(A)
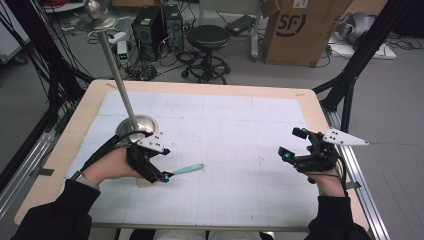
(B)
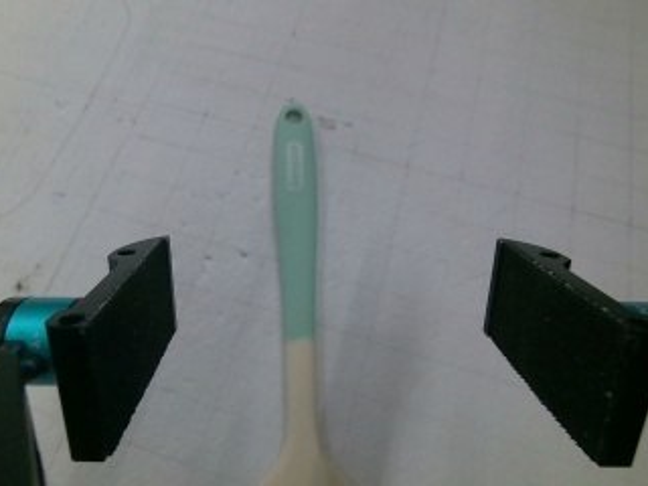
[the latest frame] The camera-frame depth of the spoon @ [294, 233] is 7 in.
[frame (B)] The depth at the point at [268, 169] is 8 in.
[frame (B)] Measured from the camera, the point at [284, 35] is 9 in away.
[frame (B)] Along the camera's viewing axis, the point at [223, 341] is 6 in out.
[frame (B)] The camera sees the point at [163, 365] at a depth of 6 in.
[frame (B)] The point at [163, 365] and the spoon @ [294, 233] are 3 in apart.
